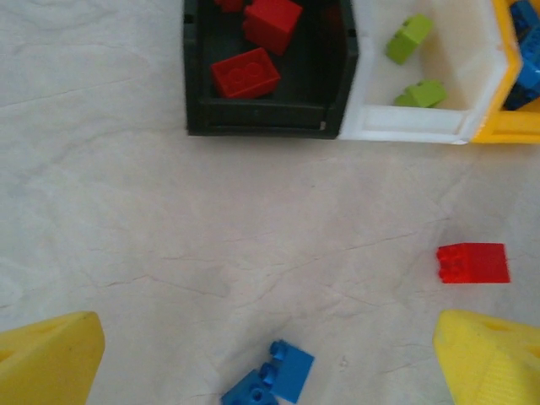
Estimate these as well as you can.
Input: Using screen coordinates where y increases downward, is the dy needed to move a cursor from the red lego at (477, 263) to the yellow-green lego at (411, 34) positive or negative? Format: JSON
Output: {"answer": "negative"}
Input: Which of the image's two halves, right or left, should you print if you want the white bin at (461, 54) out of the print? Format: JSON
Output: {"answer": "left"}
